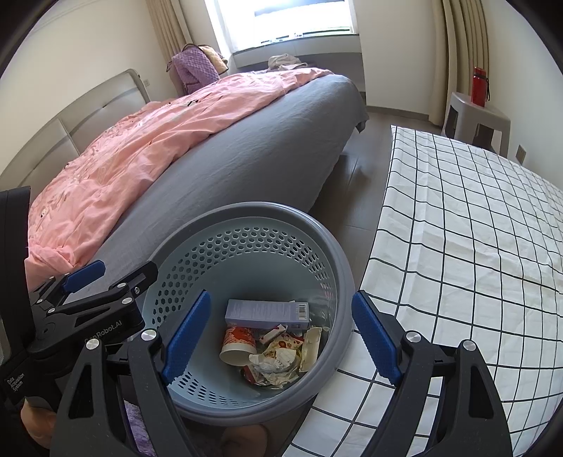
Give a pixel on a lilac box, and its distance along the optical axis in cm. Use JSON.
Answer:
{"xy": [267, 311], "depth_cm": 36.7}

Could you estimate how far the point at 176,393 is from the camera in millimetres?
146

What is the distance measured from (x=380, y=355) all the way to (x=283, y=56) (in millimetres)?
2344

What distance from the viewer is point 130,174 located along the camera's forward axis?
33.0cm

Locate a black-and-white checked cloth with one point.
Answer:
[475, 246]

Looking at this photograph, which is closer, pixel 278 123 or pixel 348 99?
pixel 278 123

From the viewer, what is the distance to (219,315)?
382mm

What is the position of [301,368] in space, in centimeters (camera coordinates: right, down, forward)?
(3.3, 22.2, 31.2)

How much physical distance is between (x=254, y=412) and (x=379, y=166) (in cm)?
122.1

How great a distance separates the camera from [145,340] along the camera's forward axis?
64 millimetres

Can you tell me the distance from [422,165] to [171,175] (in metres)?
0.450

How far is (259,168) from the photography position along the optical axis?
0.406 meters

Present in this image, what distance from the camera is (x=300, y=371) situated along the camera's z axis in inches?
12.23

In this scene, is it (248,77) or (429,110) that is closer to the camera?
(248,77)

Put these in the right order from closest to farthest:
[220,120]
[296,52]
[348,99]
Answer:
[220,120] < [348,99] < [296,52]

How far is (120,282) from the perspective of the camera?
117mm

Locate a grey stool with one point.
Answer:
[472, 116]

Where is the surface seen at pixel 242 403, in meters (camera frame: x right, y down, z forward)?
(-0.042, 0.182, 0.179)

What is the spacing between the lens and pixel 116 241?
10.92 inches

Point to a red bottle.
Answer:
(479, 86)

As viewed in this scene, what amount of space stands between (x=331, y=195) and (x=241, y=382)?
858 mm
